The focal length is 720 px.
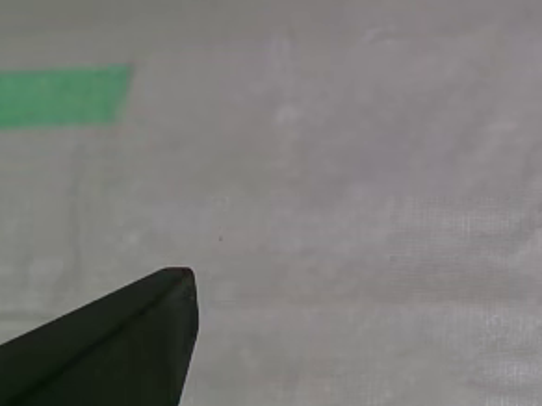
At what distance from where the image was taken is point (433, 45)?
0.773ft

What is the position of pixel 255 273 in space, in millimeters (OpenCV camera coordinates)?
(-4, 24, 250)

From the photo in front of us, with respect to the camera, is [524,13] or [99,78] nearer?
[524,13]

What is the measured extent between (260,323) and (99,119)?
0.088 metres

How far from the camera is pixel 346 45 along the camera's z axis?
0.789 feet

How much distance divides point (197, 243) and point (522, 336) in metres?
0.115

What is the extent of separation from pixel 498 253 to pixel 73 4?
0.167 metres

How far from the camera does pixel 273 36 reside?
244 millimetres

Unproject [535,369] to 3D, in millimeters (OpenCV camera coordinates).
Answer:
(90, 58, 236)

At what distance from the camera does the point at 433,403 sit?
0.797ft

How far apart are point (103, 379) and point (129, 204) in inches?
6.88

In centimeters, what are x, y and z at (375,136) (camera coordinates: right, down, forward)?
(3.6, -2.3, 24.1)

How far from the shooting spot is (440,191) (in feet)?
0.782

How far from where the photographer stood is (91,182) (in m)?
0.257

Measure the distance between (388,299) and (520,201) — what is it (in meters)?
0.056

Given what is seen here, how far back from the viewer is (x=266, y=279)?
0.819ft

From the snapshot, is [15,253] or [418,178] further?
[15,253]

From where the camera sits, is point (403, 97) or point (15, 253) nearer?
point (403, 97)

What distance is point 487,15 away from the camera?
0.761ft

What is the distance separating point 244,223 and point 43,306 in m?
0.074

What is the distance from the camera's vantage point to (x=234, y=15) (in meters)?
0.246
